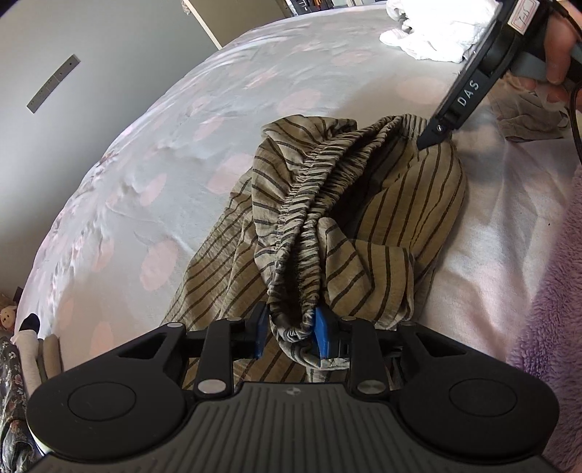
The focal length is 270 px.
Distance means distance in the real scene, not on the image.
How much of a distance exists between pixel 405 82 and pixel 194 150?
1.136ft

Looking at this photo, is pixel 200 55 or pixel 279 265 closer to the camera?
pixel 279 265

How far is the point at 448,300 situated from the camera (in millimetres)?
158

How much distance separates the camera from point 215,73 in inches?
26.04

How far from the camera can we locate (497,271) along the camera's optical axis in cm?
15.0

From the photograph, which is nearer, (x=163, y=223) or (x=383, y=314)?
(x=383, y=314)

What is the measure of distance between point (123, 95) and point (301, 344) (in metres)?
1.817

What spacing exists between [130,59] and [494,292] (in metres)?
1.925

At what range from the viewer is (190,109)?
564mm

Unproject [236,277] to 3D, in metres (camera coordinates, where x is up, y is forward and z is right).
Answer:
(-0.024, 0.191, -0.040)

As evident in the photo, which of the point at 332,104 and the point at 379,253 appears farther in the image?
the point at 332,104

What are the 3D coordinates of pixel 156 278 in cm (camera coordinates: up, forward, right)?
(-4.2, 29.8, -16.4)

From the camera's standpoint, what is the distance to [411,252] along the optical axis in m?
0.170

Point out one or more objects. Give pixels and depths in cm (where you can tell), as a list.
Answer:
- spotted bed cover [182,146]: 45.8 cm
- purple fleece blanket [553,291]

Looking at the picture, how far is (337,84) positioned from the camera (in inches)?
13.81

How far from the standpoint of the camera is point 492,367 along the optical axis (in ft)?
0.184

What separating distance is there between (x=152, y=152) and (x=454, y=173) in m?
0.574

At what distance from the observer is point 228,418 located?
0.161 ft
